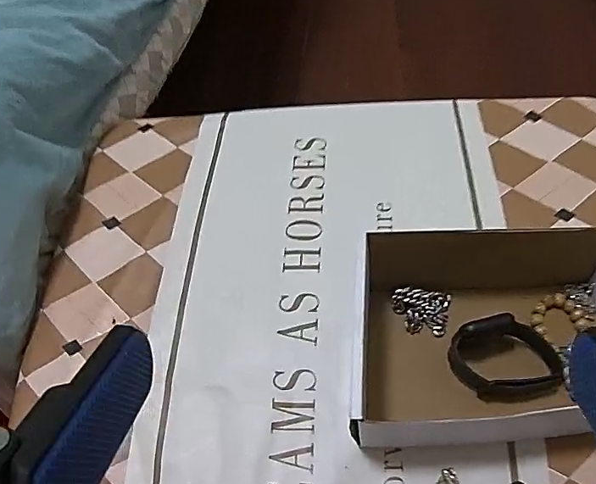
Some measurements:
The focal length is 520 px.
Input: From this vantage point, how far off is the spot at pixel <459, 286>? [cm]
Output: About 35.7 centimeters from the camera.
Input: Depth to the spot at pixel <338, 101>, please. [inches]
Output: 46.2 inches from the camera.
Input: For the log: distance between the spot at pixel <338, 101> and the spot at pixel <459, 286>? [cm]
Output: 89.3 centimeters or so.
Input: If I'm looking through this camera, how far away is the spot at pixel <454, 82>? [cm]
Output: Close to 117.3 centimeters.
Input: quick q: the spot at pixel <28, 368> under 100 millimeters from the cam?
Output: No.
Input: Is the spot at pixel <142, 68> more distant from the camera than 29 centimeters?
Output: Yes.
